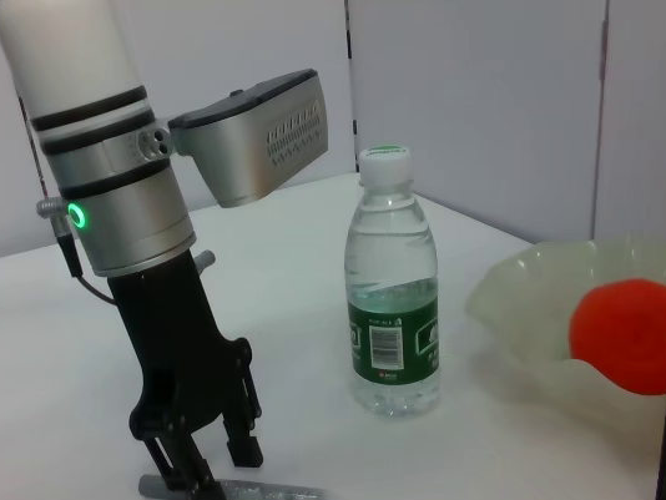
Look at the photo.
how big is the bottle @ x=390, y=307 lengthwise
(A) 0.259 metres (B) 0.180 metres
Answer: B
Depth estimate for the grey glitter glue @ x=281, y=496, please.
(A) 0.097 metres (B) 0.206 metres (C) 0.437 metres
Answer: C
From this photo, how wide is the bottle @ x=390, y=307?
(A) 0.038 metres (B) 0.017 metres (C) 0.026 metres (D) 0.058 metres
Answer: D
